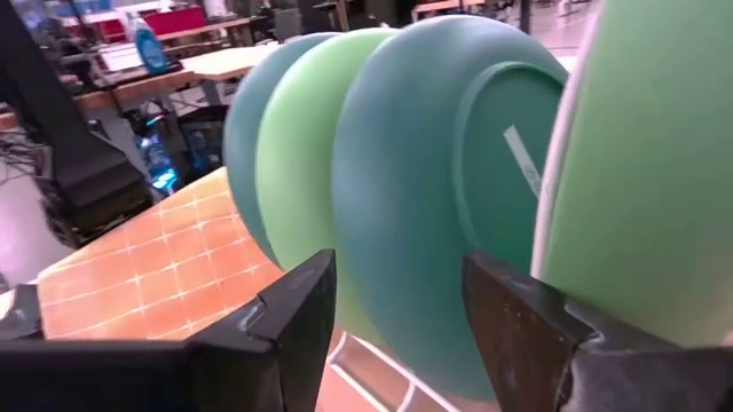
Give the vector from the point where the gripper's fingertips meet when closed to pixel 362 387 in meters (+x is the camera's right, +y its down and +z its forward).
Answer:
(-0.013, 0.116, 0.164)

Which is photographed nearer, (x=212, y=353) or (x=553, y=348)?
(x=212, y=353)

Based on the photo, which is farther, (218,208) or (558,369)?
(218,208)

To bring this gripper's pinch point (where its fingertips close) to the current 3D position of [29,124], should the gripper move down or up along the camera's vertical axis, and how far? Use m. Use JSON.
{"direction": "up", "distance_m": 0.092}

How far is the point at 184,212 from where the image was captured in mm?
359

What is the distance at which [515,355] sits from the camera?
76mm

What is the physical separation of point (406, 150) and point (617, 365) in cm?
8.0

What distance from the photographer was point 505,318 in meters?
0.08

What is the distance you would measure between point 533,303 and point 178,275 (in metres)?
0.34

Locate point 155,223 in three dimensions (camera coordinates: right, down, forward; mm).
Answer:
(-202, 18, 355)

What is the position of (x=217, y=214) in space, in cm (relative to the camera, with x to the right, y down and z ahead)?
(-14.4, 0.9, 36.0)

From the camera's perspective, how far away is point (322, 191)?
141 mm

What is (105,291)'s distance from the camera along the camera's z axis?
33.3 cm

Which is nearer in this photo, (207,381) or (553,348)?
(207,381)

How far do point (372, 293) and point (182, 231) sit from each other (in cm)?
28.4

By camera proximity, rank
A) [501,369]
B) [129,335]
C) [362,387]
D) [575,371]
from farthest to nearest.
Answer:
[129,335], [362,387], [501,369], [575,371]

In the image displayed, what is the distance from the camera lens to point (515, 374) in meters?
0.08

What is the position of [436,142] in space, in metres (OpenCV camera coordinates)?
(0.022, -0.019, 0.115)

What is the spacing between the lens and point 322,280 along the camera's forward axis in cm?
8.4

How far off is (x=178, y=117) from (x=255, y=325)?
7.492 feet

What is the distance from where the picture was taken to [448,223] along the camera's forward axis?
11.6 cm

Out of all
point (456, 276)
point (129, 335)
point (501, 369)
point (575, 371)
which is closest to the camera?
point (575, 371)

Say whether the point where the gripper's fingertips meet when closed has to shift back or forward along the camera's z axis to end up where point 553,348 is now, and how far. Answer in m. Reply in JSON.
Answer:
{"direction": "back", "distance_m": 0.046}

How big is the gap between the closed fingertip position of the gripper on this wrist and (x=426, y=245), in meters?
0.01

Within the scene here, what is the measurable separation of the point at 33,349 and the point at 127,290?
357 millimetres

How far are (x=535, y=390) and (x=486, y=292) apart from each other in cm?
2.4

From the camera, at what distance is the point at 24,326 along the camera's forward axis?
366 mm
